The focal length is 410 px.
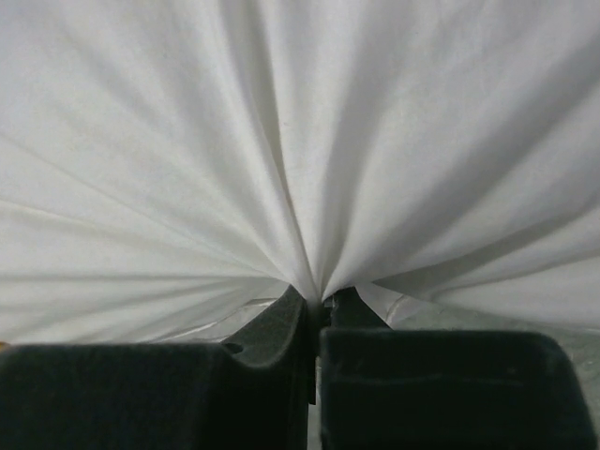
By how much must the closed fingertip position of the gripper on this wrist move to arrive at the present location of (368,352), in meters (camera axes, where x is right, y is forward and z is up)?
(-0.005, -0.115, 0.007)

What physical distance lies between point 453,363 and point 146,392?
0.079 feet

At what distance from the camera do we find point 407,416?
1.15 inches

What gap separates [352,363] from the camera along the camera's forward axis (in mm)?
33

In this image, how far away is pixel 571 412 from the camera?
28 millimetres

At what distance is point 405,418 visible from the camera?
0.029 metres

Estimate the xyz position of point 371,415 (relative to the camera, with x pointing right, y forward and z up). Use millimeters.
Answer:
(5, 30, -14)

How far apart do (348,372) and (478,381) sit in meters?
0.010

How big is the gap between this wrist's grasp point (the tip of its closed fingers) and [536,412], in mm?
121

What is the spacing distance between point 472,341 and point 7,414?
0.036 m

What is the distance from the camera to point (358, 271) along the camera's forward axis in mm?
125

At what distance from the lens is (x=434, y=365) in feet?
0.103

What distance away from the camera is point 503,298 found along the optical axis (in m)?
0.151

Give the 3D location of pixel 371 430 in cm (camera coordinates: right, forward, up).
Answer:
(0.5, 2.9, -1.5)

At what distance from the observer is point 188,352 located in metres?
0.034

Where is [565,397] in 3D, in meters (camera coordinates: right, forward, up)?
(0.020, 0.029, -0.013)

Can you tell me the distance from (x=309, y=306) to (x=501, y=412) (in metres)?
0.076

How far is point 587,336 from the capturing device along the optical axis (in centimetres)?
26.7

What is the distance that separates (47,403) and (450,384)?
31 mm

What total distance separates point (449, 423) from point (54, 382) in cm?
3.0
